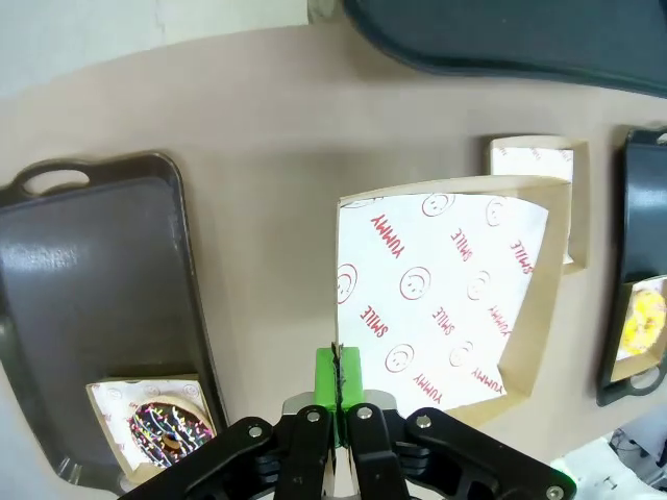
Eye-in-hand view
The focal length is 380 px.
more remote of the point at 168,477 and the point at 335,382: point at 335,382
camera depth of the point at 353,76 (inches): 12.5
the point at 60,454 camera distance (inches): 14.3
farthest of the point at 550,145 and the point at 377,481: point at 550,145
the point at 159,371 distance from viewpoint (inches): 13.9
